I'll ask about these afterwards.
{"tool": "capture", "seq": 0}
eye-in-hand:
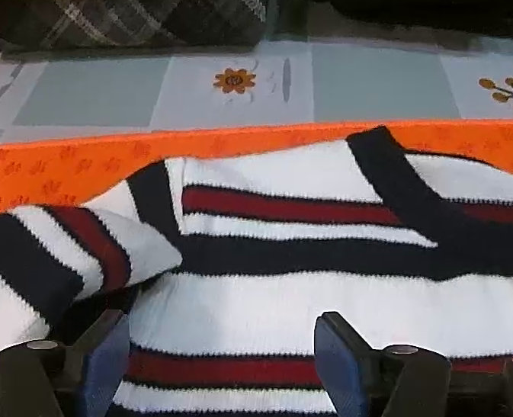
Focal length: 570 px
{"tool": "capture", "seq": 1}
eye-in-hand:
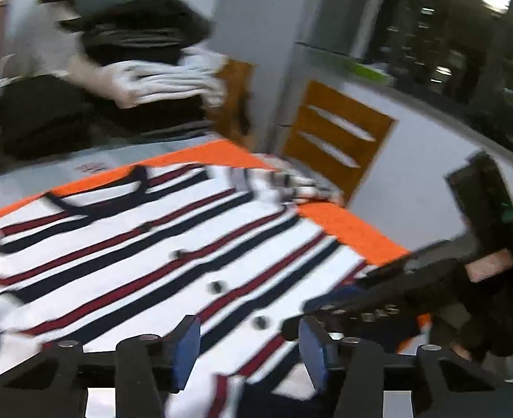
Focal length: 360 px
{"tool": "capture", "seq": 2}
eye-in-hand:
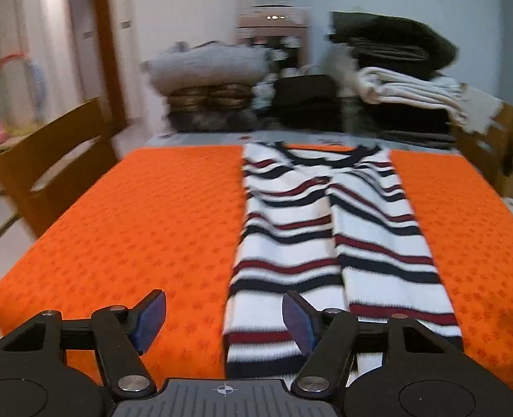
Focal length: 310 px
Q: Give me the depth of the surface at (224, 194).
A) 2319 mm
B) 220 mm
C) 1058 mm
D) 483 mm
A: D) 483 mm
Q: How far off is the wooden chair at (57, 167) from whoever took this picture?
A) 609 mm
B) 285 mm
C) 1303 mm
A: A) 609 mm
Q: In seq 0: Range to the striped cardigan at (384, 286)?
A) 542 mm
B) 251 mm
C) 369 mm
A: B) 251 mm
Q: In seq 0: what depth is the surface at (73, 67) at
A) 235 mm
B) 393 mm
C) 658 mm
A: B) 393 mm
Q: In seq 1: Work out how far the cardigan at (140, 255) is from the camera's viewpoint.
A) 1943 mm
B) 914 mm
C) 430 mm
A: C) 430 mm
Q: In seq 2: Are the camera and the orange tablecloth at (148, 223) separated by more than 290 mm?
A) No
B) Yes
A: B) Yes
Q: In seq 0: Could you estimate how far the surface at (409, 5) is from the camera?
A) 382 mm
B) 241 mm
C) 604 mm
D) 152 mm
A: A) 382 mm
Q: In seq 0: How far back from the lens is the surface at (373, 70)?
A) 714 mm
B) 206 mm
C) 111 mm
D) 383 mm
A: D) 383 mm
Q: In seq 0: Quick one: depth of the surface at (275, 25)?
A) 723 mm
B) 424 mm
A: B) 424 mm
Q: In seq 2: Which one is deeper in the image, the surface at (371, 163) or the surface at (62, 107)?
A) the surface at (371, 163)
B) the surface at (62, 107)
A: B) the surface at (62, 107)
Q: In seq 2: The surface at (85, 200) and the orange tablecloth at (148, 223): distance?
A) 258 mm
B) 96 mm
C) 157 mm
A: C) 157 mm
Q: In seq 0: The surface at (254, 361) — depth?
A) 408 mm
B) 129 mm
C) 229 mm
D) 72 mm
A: C) 229 mm
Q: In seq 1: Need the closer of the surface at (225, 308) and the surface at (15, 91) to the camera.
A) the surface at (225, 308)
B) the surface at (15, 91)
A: A) the surface at (225, 308)
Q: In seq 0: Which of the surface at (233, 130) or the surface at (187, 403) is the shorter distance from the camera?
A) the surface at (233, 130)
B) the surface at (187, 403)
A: B) the surface at (187, 403)
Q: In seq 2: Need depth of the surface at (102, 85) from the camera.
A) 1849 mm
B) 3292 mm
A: B) 3292 mm
